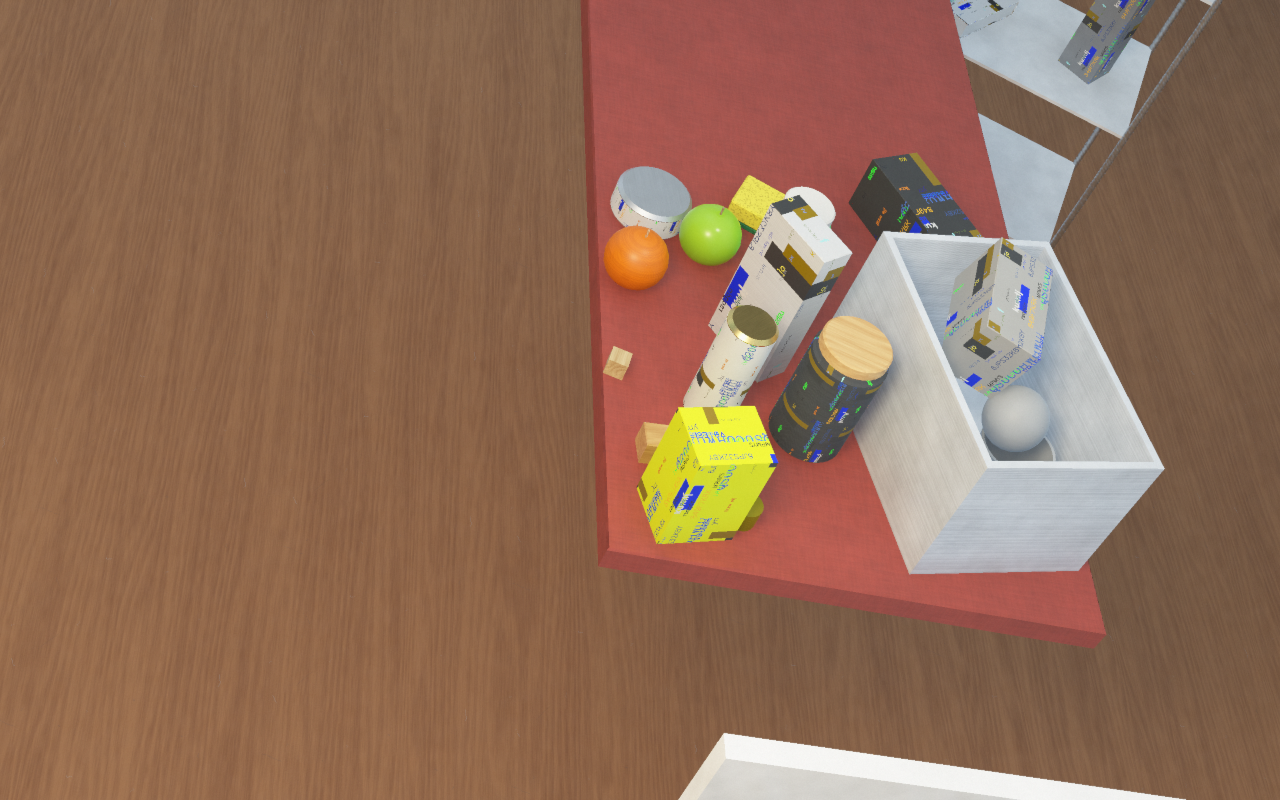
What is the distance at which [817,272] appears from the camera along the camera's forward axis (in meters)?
1.807

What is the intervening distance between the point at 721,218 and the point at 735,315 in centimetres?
23.1

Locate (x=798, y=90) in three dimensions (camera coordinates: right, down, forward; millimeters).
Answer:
(194, -379, 2284)

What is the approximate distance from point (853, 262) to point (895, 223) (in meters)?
0.066

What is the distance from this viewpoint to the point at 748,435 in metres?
1.696

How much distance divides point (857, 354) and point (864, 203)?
0.409 metres

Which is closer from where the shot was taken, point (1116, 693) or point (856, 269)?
point (856, 269)

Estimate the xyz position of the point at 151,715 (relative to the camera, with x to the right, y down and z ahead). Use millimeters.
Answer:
(-644, 416, 2457)

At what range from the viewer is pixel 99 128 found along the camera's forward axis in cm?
312.6

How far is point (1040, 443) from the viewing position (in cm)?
189.2

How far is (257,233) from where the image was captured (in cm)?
308.7

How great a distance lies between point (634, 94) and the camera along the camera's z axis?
217.2cm

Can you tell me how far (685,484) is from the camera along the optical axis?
5.513 feet

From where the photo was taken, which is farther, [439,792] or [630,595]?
[630,595]

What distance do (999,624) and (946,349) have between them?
0.275 metres

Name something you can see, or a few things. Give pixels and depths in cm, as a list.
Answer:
- cube (617,363): 184.7 cm
- box (997,318): 178.4 cm

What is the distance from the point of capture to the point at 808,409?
1818mm

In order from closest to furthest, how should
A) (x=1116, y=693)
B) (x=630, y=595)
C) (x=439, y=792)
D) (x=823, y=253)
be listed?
(x=823, y=253), (x=439, y=792), (x=630, y=595), (x=1116, y=693)
